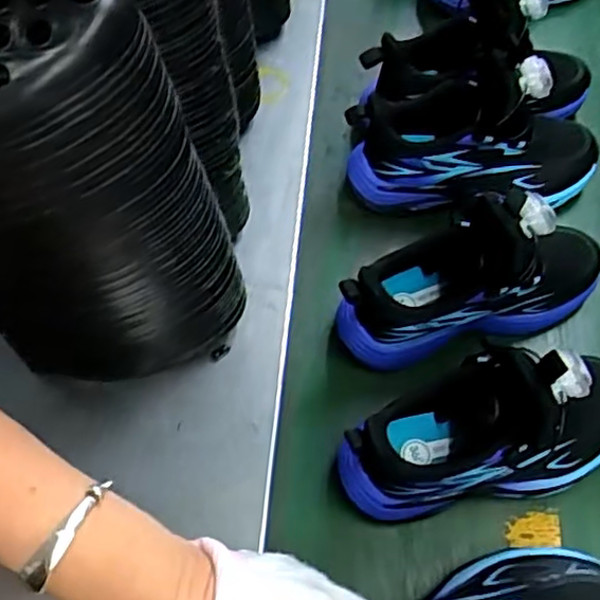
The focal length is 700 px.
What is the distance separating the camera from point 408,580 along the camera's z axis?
0.46 metres

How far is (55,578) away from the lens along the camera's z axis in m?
0.29

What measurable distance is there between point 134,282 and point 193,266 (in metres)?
0.04

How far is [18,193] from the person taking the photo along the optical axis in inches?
12.57

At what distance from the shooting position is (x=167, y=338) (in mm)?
447

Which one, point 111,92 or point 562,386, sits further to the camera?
point 562,386

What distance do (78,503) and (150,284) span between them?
14.0cm

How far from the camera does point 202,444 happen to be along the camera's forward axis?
1.493ft

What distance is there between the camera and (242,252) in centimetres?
53.8

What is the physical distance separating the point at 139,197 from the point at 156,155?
24 millimetres

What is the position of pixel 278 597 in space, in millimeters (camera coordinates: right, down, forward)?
(-10, 138, 324)

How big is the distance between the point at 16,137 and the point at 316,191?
1.101 feet

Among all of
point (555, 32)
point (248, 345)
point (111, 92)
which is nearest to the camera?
point (111, 92)

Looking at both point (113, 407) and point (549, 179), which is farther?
point (549, 179)

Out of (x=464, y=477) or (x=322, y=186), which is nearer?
(x=464, y=477)

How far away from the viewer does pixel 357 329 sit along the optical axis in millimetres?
482

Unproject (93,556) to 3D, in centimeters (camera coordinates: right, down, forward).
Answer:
(-8.7, 10.8, 29.4)

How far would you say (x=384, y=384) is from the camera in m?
0.51

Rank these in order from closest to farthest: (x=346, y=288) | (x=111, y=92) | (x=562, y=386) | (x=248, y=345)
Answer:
(x=111, y=92), (x=562, y=386), (x=346, y=288), (x=248, y=345)

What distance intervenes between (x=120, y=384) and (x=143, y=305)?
90 mm

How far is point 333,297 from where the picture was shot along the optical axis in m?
0.56

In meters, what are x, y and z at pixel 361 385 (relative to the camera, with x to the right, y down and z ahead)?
(0.045, 0.063, 0.509)

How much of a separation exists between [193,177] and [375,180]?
0.22 m
